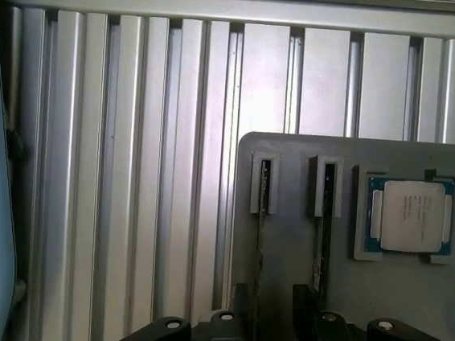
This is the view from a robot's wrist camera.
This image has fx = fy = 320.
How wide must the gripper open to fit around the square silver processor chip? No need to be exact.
I'd say 0.04 metres.
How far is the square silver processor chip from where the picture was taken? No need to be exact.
Around 0.19 metres.
